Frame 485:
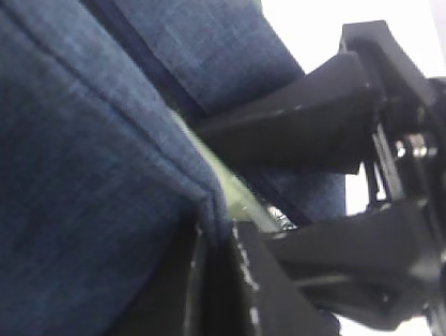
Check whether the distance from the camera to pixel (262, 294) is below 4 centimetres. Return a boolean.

False

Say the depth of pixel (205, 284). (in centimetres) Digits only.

10.3

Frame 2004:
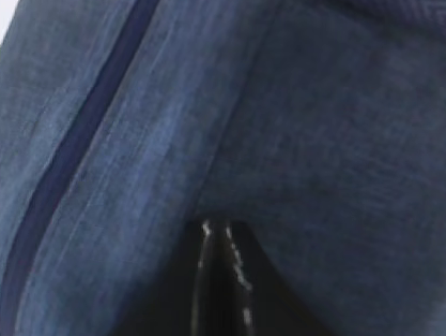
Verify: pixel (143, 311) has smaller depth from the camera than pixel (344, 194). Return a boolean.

True

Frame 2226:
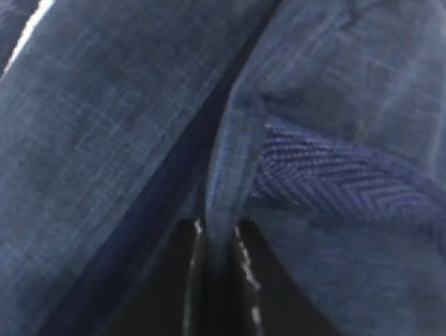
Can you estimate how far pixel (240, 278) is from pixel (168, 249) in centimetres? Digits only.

1.8

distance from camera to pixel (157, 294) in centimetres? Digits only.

8.7

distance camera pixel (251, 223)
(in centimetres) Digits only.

11.8

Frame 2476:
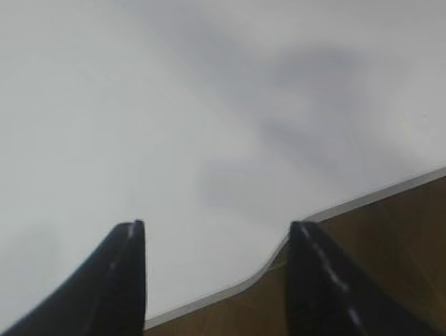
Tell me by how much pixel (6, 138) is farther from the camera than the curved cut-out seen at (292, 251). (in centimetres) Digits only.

28.7

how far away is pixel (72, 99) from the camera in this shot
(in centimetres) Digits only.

41.9

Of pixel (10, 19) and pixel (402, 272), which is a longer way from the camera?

pixel (402, 272)

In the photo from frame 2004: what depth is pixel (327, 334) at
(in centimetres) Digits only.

7.8

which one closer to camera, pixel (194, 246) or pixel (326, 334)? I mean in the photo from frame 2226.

pixel (326, 334)

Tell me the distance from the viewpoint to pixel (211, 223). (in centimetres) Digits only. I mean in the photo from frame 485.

11.0

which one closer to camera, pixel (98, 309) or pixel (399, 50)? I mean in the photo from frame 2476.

pixel (98, 309)

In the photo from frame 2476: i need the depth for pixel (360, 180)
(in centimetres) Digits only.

38.2

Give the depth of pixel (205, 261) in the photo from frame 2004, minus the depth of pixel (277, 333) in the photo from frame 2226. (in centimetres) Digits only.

2.2

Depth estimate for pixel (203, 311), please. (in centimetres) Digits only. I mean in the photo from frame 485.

9.7

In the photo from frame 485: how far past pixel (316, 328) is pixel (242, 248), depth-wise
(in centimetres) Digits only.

2.4

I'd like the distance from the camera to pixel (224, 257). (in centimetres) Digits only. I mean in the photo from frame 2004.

10.2

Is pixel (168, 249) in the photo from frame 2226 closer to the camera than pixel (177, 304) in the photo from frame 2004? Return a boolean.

False

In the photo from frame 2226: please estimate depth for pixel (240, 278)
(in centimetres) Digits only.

9.4

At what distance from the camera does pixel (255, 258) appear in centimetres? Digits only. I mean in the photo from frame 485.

9.9

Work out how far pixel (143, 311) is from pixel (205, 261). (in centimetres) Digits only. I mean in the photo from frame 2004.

1.9

